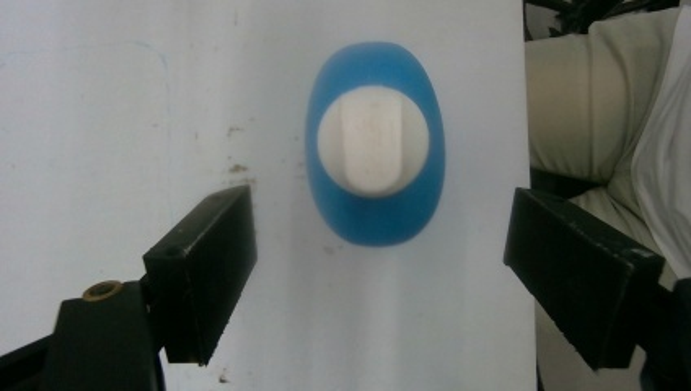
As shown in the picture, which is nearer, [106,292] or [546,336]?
[106,292]

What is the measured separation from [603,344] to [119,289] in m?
0.10

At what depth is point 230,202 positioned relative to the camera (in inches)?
3.49

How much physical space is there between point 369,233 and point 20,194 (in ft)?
1.17

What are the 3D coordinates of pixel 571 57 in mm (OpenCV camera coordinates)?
(255, -157, 397)

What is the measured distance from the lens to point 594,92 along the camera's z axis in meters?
0.39

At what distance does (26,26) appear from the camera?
32.0 centimetres

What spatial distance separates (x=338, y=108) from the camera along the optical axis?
10.1 cm

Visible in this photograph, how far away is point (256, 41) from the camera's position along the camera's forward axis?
11.88 inches

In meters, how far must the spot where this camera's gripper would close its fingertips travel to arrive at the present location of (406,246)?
0.18

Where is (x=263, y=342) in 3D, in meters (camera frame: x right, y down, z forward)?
(-0.070, 0.124, 0.298)

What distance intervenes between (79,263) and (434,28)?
1.212 feet

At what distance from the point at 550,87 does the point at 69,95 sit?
1.610ft

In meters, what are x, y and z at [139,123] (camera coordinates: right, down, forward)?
(-0.182, -0.064, 0.310)

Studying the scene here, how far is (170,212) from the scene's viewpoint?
1.005 feet

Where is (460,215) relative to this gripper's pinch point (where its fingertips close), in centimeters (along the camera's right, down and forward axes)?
(8.3, 0.9, 17.2)

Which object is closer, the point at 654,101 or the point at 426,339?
the point at 426,339

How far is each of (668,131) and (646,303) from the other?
1.338ft

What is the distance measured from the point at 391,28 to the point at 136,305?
290 millimetres

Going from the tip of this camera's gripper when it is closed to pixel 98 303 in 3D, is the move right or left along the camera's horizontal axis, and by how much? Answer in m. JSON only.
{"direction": "left", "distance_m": 0.053}

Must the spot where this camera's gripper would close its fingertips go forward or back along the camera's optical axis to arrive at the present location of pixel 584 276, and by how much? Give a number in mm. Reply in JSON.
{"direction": "back", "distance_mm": 40}

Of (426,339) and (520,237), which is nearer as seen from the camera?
(520,237)

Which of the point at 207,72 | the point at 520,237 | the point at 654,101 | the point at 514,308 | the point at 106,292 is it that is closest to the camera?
the point at 106,292

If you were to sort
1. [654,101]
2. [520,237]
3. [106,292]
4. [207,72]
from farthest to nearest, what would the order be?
1. [654,101]
2. [207,72]
3. [520,237]
4. [106,292]

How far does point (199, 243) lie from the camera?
73 millimetres

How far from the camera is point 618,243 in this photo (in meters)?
0.07

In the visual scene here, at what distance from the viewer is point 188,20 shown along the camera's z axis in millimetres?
307
